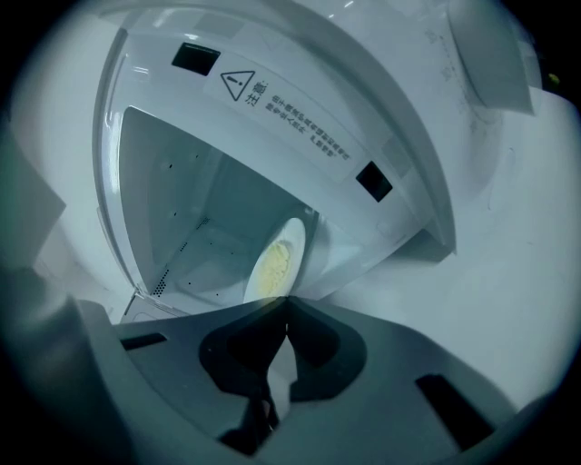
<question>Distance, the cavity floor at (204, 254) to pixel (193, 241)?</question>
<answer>2 inches</answer>
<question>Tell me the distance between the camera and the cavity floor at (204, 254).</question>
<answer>13 inches</answer>
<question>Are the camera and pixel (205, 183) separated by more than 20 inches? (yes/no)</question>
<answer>no</answer>
